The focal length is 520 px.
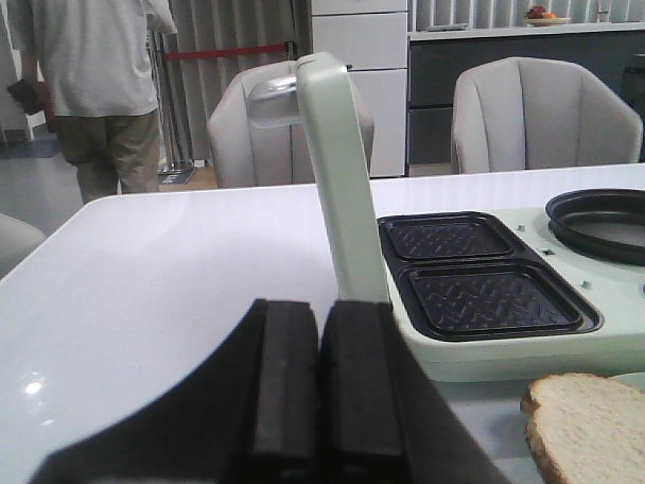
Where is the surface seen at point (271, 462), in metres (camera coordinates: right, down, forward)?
(-0.007, 0.030, 0.073)

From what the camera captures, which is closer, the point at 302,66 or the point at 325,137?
the point at 325,137

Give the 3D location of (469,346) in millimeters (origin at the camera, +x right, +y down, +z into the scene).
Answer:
(100, 71, 359)

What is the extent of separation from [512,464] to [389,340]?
0.295 m

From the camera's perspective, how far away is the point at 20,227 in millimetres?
741

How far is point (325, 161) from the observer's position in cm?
30.8

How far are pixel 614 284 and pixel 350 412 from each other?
418 millimetres

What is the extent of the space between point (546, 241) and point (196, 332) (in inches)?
13.75

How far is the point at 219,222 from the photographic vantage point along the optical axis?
2.554 feet

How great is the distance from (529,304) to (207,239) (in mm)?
448

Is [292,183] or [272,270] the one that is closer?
[272,270]

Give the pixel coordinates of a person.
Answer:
[89,84]

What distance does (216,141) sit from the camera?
1518 mm

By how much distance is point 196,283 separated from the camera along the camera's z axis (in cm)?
59.8

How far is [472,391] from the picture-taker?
40.4 centimetres

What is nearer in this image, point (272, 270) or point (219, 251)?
point (272, 270)

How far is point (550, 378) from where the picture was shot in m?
0.356

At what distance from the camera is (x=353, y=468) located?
0.071 metres
